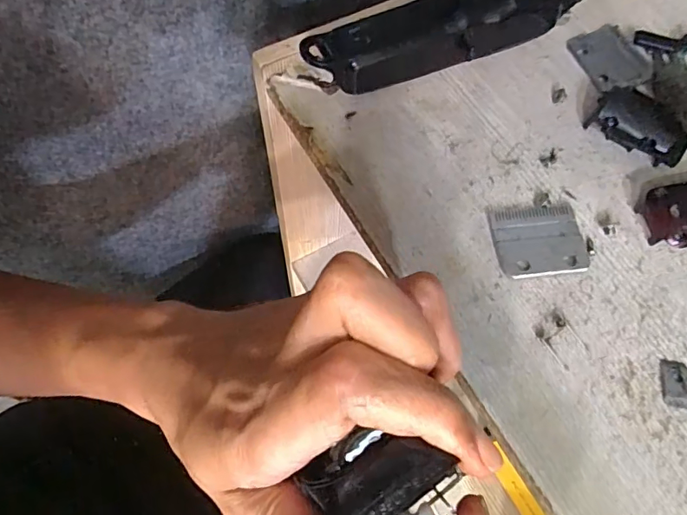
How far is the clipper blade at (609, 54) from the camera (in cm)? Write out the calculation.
Endpoints: (592, 31), (633, 87)
Real size ≈ 4.3 cm
Apparent size = √((633 − 592)² + (87 − 31)²) = 69 px
Focal length ≈ 510 px
Distance = focal length × real size ÷ apparent size = 510 × 4.3 ÷ 69 = 31.8 cm
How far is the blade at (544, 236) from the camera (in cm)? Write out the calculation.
Endpoints: (492, 241), (585, 241)
Real size ≈ 4.9 cm
Apparent size = 585 − 492 = 93 px
Distance = focal length × real size ÷ apparent size = 510 × 4.9 ÷ 93 = 26.9 cm
